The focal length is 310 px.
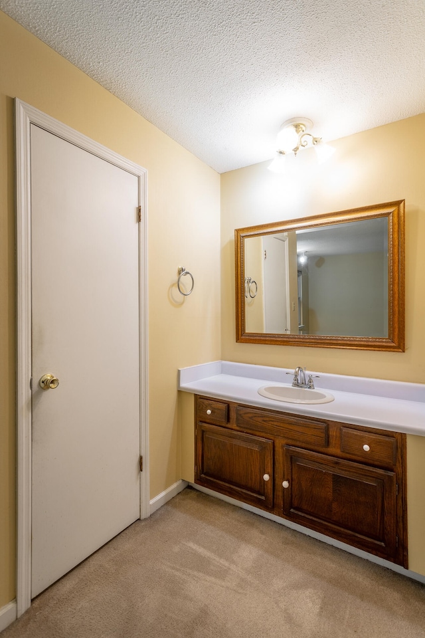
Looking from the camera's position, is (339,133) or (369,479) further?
(339,133)

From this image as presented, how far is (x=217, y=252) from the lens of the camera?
2654 mm

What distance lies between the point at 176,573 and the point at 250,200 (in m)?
2.46

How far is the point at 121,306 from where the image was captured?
1812 mm

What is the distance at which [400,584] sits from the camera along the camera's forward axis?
58.9 inches

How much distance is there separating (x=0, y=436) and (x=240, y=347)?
67.8 inches

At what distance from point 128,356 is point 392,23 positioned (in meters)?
2.00

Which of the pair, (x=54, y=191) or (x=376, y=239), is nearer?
(x=54, y=191)

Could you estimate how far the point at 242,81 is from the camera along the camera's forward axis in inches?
64.1

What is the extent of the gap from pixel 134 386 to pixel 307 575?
133 cm

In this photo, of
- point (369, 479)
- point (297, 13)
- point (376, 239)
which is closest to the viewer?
point (297, 13)

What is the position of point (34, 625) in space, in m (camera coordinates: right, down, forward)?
(-0.73, 1.25, 1.28)

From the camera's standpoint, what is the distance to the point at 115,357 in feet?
5.84

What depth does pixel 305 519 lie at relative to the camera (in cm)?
175

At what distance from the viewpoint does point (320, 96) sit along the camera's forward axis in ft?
5.68

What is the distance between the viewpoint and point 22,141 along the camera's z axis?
4.35 feet

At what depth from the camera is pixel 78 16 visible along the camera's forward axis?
4.25 ft

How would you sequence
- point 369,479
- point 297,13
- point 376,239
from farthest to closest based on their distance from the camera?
point 376,239 → point 369,479 → point 297,13

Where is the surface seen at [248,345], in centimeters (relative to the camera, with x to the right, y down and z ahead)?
(29, 21, 254)

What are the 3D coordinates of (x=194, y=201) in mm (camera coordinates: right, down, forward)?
(-136, -903, 2404)

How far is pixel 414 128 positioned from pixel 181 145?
58.5 inches

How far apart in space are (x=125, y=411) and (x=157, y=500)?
698mm

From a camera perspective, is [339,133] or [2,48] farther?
[339,133]
